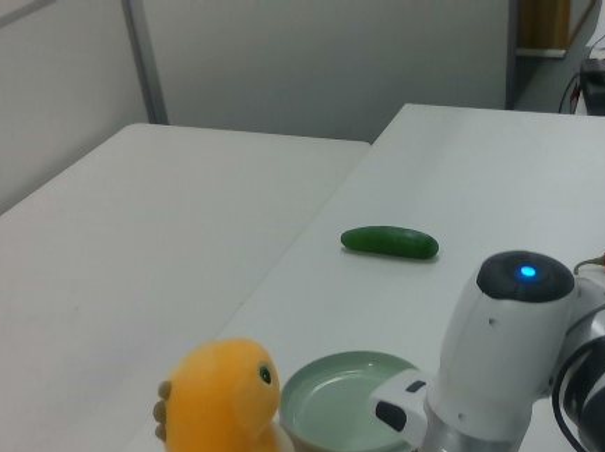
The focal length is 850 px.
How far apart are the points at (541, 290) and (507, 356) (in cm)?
5.3
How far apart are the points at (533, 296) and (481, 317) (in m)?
0.040
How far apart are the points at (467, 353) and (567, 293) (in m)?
0.084
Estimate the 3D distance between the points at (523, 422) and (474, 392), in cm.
5.5
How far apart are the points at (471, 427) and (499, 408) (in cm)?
2.7
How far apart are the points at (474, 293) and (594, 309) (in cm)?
10.9
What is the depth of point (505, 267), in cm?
62.2
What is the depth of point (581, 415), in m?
0.651
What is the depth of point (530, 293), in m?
0.601
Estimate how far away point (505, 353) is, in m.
0.612
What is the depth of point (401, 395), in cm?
70.8
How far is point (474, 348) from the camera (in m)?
0.622
